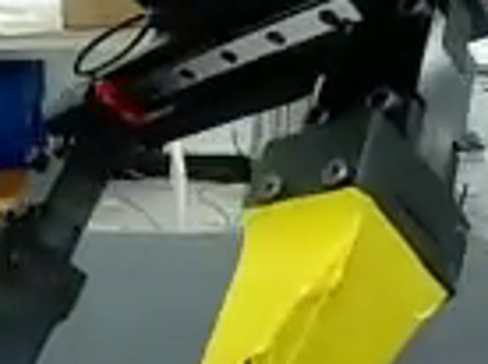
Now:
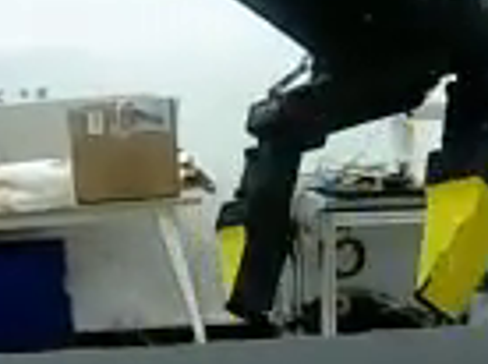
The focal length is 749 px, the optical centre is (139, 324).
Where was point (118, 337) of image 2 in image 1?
hidden
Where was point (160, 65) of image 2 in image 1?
out of view
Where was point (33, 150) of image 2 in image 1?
out of view
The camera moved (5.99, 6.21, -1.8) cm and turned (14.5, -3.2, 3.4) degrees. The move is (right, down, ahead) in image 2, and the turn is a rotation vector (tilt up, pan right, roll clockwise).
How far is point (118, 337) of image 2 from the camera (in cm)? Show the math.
Match in image 1: hidden, so can't triangulate
Depth by eye ~ 319.5 cm
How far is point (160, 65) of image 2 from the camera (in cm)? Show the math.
Match in image 1: out of view, so can't triangulate
Depth by eye ~ 291.2 cm
